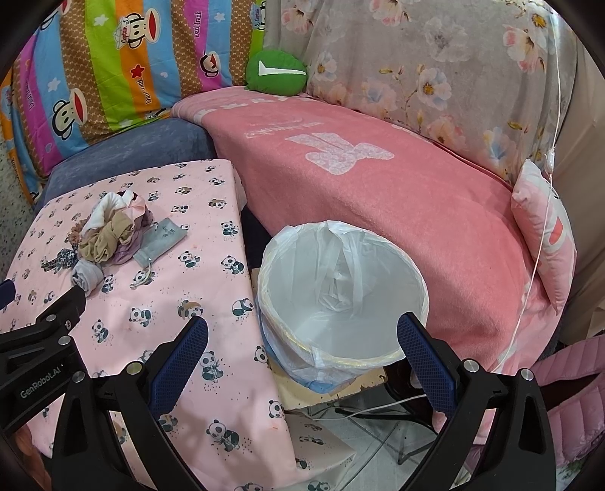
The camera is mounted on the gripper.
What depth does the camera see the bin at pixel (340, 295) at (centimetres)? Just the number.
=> 48.8
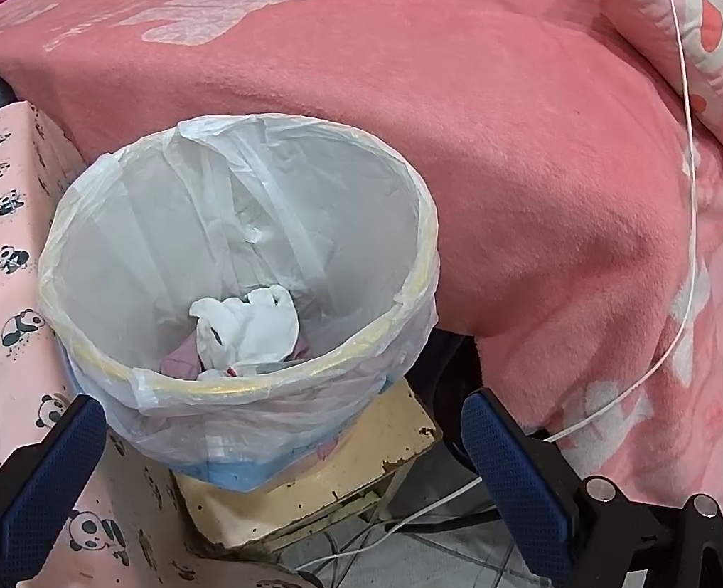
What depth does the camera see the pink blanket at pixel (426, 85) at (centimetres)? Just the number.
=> 31.4
